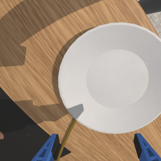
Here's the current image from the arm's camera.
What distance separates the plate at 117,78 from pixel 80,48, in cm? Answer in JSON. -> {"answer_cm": 6.6}
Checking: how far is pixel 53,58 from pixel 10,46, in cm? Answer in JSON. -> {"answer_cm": 7.5}
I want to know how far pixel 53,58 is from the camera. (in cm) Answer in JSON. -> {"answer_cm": 19.9}
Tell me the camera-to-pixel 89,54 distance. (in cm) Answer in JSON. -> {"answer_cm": 18.1}
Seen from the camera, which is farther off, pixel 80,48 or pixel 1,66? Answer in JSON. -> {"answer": "pixel 1,66"}
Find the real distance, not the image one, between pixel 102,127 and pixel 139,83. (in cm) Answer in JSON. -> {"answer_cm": 8.5}
